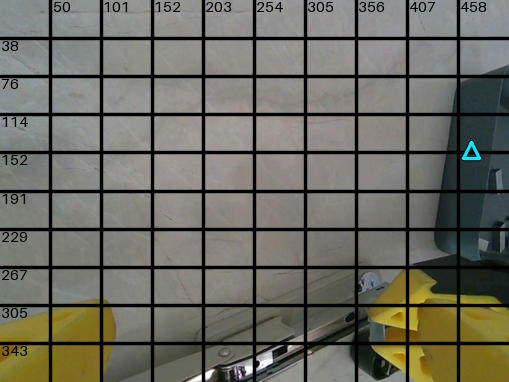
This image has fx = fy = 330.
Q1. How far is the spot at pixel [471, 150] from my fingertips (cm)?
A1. 28.2 centimeters

